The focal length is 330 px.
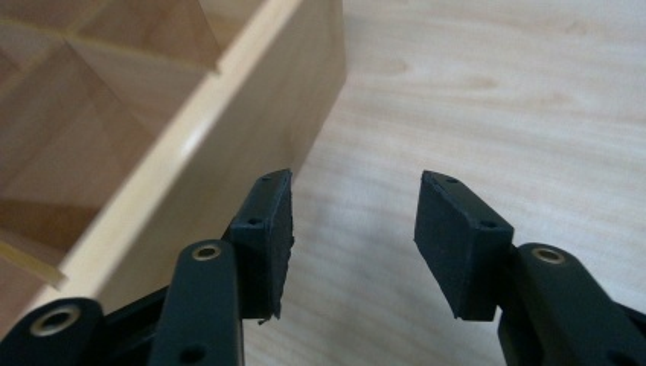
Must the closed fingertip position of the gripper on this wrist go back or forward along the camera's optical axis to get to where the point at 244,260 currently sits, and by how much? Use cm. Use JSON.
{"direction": "back", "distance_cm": 4.3}

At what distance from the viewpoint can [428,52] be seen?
7.95 inches

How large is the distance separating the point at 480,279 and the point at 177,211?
0.078 meters

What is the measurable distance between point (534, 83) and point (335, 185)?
0.125m

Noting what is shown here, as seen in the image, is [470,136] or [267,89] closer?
[267,89]

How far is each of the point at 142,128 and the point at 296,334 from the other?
0.124 meters

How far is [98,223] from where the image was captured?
81mm

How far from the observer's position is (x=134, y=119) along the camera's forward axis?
0.529 feet

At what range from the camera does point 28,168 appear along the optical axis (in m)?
0.127

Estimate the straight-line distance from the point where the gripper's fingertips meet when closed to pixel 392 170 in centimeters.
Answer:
6.0

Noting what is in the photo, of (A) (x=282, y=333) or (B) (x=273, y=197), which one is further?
(A) (x=282, y=333)

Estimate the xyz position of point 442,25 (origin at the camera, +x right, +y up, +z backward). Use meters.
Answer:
(0.078, 0.102, -0.213)

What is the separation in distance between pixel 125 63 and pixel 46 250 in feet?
0.287

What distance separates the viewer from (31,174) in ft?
0.421

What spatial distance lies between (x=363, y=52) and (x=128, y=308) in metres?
0.191

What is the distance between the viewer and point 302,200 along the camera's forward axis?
0.162 metres

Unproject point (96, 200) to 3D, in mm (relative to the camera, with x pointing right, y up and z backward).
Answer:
(-108, -9, -157)

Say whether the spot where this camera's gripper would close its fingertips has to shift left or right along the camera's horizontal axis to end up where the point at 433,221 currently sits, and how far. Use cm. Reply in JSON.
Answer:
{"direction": "right", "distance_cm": 2.1}

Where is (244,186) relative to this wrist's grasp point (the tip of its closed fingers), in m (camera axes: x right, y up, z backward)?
(-0.033, 0.005, 0.008)

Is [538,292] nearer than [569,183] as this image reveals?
Yes

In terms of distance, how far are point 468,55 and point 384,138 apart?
79 mm

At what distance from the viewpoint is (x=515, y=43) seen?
0.198 meters

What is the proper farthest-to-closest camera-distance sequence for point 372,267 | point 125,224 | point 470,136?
point 470,136, point 372,267, point 125,224

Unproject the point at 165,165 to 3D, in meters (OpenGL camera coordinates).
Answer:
(-0.042, 0.005, -0.088)

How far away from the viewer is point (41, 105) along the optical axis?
12.4cm

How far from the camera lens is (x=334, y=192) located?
162 millimetres

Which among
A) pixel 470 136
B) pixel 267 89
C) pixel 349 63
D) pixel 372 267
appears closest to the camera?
pixel 267 89
